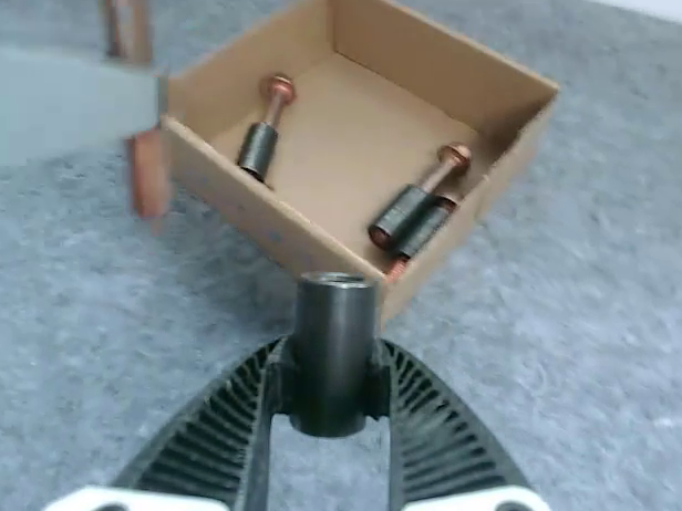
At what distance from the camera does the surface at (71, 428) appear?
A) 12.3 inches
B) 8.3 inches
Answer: B
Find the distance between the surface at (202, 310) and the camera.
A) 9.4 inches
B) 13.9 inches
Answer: A
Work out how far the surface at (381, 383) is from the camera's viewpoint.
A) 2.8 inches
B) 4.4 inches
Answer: B
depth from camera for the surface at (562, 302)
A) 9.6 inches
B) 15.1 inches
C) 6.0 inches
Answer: A
